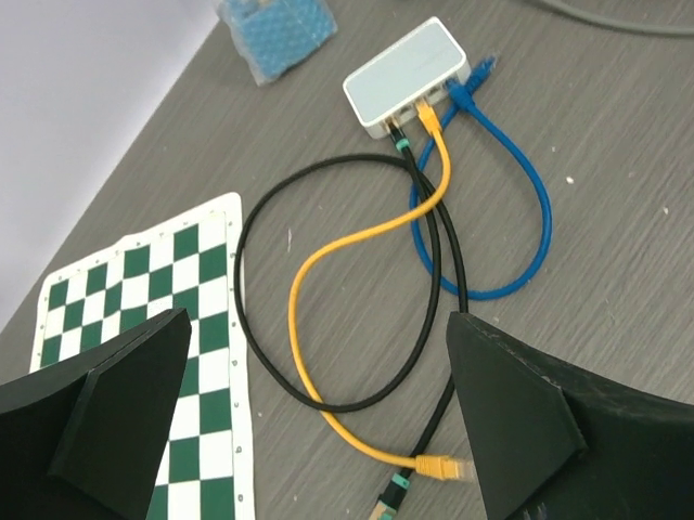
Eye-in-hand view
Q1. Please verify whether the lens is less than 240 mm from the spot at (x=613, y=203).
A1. No.

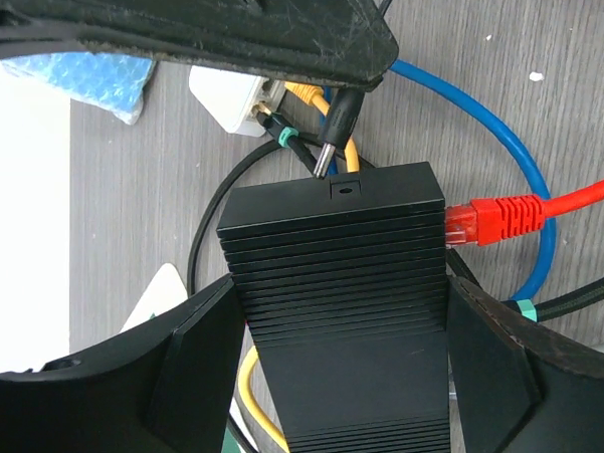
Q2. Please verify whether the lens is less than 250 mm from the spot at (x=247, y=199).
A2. Yes.

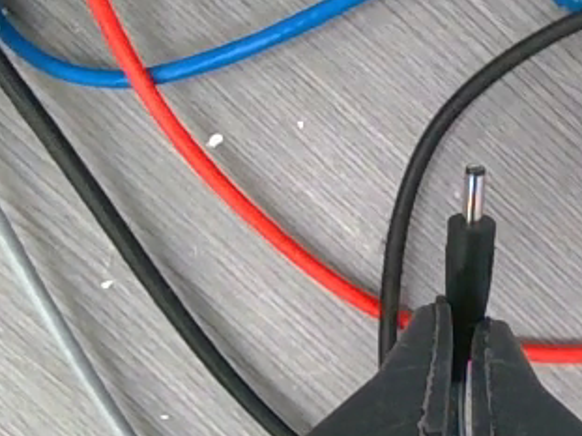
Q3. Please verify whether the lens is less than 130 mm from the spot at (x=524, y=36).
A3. No.

